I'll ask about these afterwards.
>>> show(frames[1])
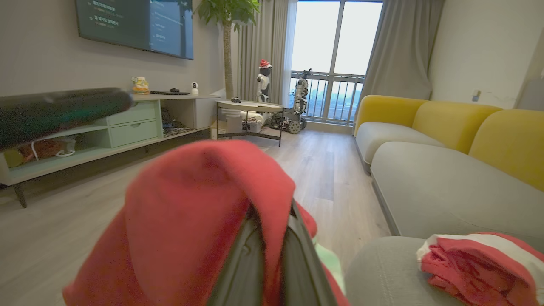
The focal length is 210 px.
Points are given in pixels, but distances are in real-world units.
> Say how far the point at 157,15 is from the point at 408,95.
~3.36 m
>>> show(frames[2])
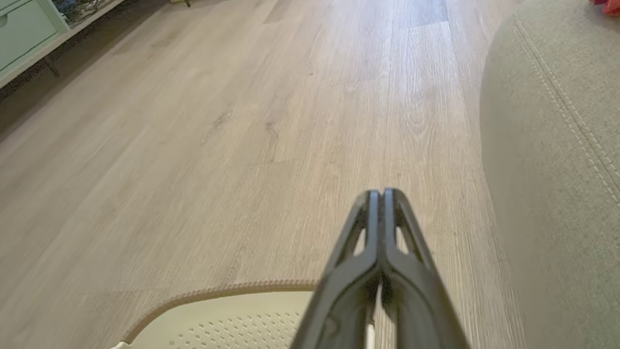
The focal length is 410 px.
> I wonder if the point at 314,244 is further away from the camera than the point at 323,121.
Nope
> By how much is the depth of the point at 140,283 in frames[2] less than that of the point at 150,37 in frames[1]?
1.12 m
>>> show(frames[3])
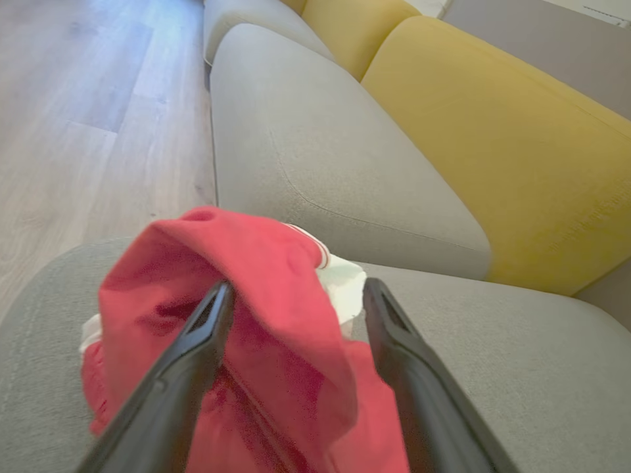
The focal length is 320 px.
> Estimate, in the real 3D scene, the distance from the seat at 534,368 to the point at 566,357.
~0.11 m
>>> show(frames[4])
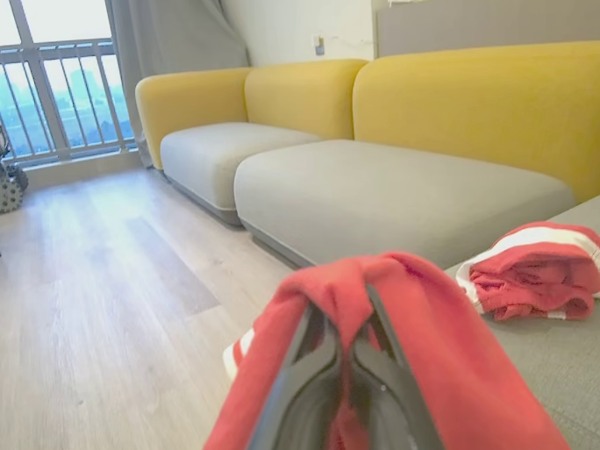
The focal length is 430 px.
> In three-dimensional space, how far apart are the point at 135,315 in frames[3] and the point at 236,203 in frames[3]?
~0.50 m
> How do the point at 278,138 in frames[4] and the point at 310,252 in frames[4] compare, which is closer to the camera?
The point at 310,252 in frames[4]
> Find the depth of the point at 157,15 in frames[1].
~2.01 m
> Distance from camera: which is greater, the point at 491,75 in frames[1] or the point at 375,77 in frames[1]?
The point at 375,77 in frames[1]
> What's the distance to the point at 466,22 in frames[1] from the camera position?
~2.32 m
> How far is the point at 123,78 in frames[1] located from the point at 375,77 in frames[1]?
~3.38 m
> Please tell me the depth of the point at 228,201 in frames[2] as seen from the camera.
~0.92 m
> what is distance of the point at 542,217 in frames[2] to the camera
~0.28 m
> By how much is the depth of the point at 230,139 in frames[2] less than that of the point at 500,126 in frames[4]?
0.18 m
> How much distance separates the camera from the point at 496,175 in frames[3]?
~0.82 m
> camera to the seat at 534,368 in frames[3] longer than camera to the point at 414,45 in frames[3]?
Nope
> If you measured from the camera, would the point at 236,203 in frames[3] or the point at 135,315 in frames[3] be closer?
The point at 135,315 in frames[3]
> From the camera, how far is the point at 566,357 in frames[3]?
~0.48 m
